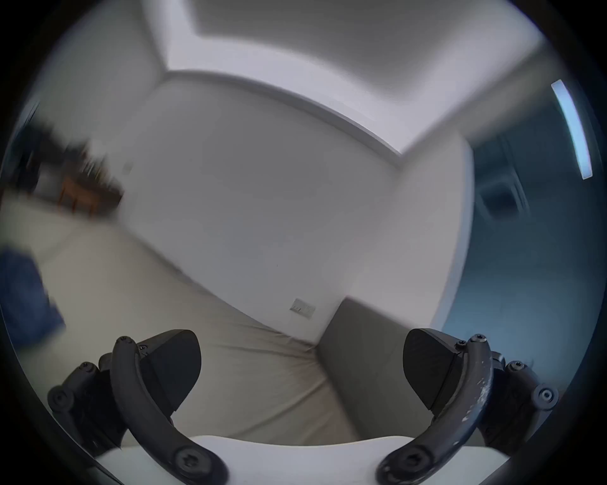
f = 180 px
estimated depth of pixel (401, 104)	1184 millimeters
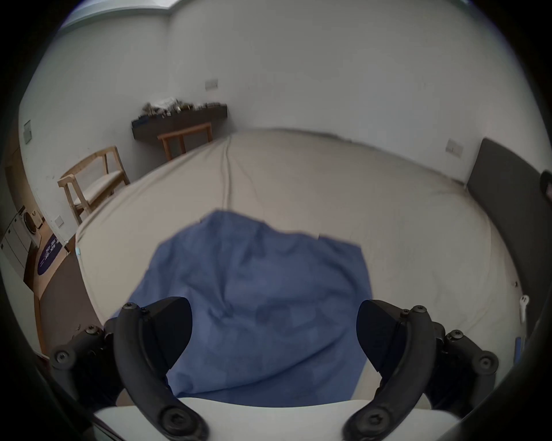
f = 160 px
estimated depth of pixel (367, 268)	278 millimeters
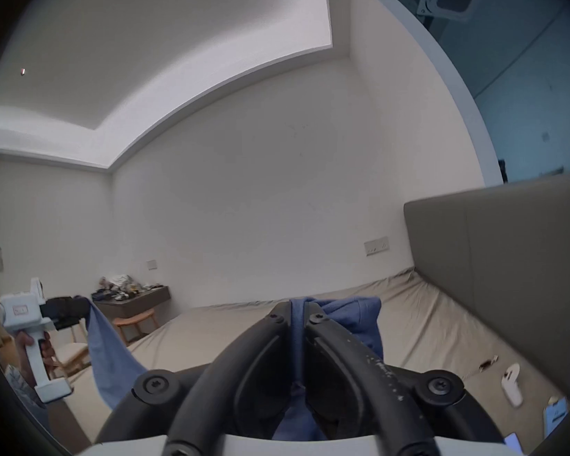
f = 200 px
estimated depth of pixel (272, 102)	1437 millimeters
